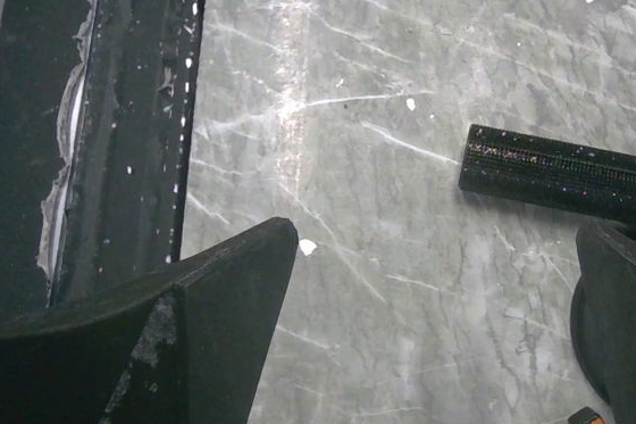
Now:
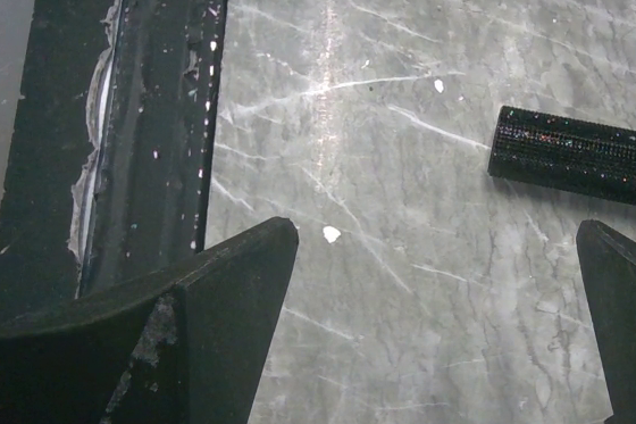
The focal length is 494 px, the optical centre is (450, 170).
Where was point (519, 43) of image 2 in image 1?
[486, 65]
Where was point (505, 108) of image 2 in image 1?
[475, 126]
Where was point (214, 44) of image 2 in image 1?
[189, 61]
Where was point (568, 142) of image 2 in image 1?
[533, 158]
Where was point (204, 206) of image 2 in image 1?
[180, 220]
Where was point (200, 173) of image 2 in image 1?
[175, 188]
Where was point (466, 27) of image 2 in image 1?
[436, 49]
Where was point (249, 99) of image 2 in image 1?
[225, 115]
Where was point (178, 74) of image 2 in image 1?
[153, 90]
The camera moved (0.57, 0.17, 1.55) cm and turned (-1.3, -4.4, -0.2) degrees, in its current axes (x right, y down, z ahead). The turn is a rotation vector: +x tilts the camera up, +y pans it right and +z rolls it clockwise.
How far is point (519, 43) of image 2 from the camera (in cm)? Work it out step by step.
In image 1: (486, 65)
Lens distortion: small
Corrected for the turn = (486, 65) rotated by (1.3, 4.4, 0.2) degrees = (525, 52)
Parallax in y = 52 − 43 = 9 px, too small to triangulate
Depth by eye ≈ 30.0 cm
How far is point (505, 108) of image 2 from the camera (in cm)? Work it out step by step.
In image 1: (475, 126)
Lens distortion: small
Corrected for the turn = (475, 126) rotated by (1.3, 4.4, 0.2) degrees = (514, 114)
Parallax in x = 514 − 505 = 9 px, too small to triangulate
Depth by eye ≈ 26.1 cm
